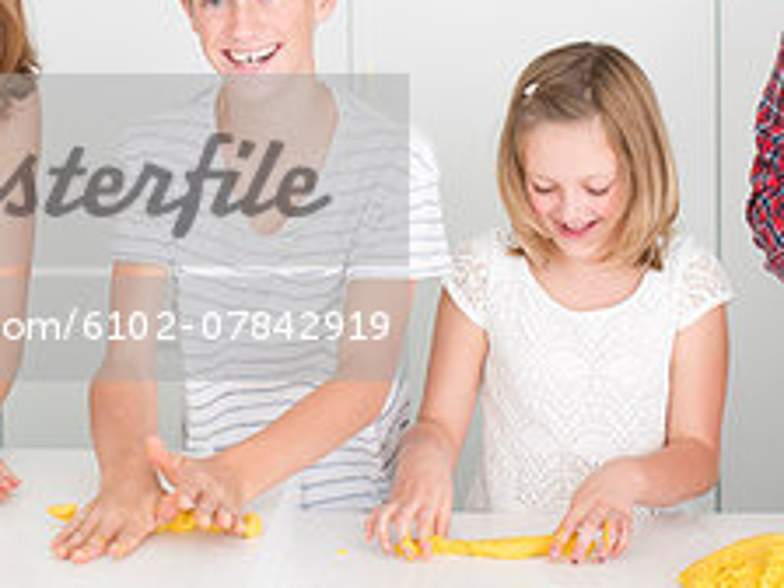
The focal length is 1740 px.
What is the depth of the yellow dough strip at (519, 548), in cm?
142.4
